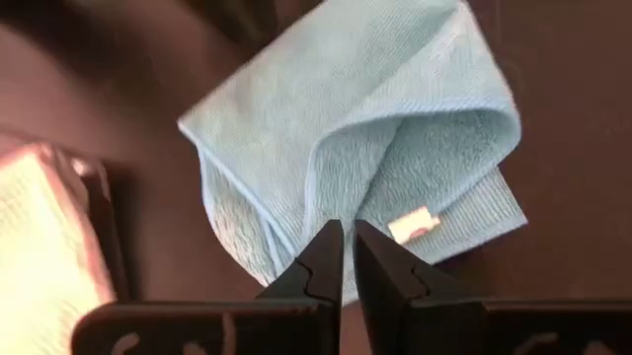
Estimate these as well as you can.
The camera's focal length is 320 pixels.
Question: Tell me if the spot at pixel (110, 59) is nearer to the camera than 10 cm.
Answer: No

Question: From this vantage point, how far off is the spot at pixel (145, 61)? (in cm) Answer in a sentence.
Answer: From the viewpoint of this photo, the spot at pixel (145, 61) is 27.1 cm away.

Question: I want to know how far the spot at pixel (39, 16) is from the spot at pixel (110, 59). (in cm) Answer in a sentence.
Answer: The direct distance between the spot at pixel (39, 16) and the spot at pixel (110, 59) works out to 14.0 cm.

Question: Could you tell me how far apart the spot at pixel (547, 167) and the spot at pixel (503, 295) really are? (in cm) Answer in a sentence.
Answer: The distance from the spot at pixel (547, 167) to the spot at pixel (503, 295) is 6.6 cm.

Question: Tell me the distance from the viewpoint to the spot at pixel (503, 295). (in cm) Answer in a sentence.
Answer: In this image, the depth of the spot at pixel (503, 295) is roughly 15.2 cm.

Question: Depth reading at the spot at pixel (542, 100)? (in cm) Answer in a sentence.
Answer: The depth of the spot at pixel (542, 100) is 15.9 cm.

